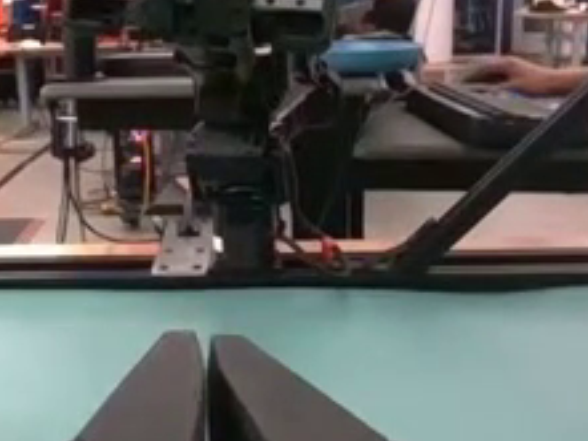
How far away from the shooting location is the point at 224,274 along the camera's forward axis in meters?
0.799

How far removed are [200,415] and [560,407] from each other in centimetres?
56.3

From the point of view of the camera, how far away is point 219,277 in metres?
0.796

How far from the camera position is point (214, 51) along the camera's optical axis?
1.996 ft

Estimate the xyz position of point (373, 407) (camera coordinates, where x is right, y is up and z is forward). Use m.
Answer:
(0.050, -0.125, 0.596)

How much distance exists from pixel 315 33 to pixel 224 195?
0.229 meters

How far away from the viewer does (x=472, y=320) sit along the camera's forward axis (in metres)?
0.744

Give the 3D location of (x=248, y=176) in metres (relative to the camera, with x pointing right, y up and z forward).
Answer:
(-0.042, 0.038, 0.761)

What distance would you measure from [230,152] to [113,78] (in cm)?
13.5

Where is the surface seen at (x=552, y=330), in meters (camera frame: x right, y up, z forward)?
(0.197, -0.087, 0.727)

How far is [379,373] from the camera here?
645mm

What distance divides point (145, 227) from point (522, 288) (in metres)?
0.355

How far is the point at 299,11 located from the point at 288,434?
53.6 centimetres

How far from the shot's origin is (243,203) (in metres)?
0.782

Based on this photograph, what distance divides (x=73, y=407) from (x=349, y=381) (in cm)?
19.6

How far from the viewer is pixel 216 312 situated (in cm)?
75.2

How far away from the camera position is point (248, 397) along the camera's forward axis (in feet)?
0.282

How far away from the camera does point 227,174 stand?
75.9 centimetres
